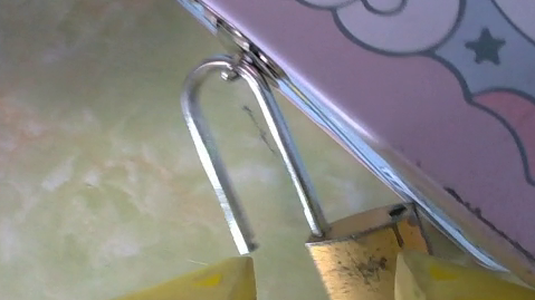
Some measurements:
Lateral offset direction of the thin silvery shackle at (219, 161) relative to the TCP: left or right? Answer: Left.
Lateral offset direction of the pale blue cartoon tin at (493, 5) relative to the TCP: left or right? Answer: Right.
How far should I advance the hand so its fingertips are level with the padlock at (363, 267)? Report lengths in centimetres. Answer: 1.1 cm.
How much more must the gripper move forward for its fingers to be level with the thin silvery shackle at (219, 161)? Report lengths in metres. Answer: 0.059 m.
